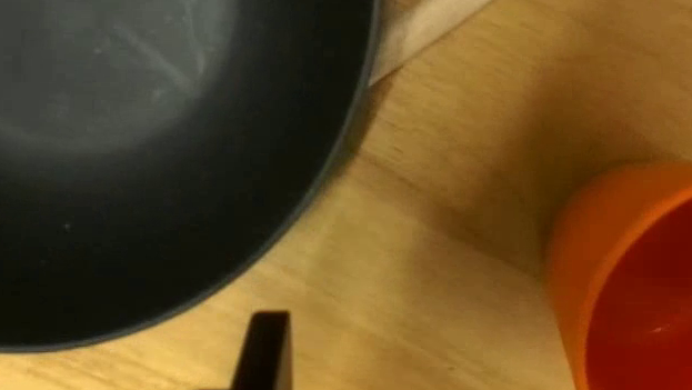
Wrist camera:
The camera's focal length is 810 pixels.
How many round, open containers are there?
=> Two
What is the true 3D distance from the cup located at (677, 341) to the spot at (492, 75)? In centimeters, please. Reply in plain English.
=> About 10.0 cm, straight-line.
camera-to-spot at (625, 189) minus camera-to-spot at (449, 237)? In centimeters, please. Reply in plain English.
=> Around -5.2 cm, I think.
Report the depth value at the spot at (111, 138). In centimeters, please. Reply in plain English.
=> It's about 24.5 cm away.
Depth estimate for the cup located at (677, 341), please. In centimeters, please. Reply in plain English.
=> 24.8 cm.
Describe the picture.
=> A dark round pan or bowl and an orange cup sit on a light wooden surface, with a pale wooden piece at the top and a dark gripper finger at the bottom.
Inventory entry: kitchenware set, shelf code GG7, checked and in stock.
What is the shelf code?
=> GG7
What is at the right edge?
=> It is an orange cup with a reddish inside.
